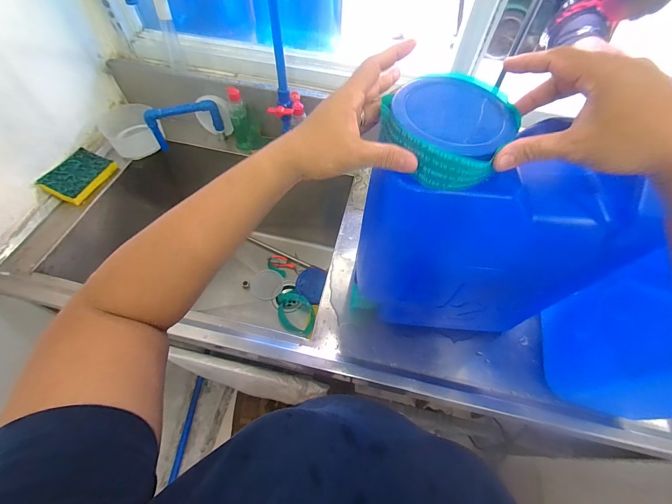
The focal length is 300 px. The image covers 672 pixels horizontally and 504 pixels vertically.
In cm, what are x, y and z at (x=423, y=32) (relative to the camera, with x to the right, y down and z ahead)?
(64.5, -162.1, 222.9)

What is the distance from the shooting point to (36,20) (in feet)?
2.16

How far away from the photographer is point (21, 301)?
2.037ft

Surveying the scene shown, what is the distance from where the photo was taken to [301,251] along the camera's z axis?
112.6cm

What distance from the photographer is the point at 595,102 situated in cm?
22.1

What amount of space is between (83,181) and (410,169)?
0.81m

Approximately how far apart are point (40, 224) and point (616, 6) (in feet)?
6.08

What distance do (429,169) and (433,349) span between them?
16.57 inches

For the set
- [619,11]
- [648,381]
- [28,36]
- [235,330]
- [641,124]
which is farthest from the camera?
[619,11]

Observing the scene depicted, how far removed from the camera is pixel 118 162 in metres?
0.79

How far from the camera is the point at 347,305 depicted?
0.62m

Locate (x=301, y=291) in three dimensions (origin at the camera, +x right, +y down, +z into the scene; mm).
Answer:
(-116, 135, 1026)

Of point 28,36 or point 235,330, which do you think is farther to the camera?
point 28,36

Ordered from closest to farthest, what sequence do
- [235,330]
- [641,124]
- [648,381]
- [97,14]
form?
[641,124], [648,381], [235,330], [97,14]

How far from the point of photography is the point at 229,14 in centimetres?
87.6

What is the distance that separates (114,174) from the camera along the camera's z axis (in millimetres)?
772

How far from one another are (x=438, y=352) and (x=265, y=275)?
0.66 meters

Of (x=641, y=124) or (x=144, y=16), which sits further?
(x=144, y=16)

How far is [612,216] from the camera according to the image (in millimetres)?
306

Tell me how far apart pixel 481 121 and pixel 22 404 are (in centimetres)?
41.2

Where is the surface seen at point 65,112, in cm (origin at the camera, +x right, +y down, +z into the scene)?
(-68.7, -35.5, 76.6)

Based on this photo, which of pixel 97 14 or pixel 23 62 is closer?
pixel 23 62

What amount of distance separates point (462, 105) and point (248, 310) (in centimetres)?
86.4
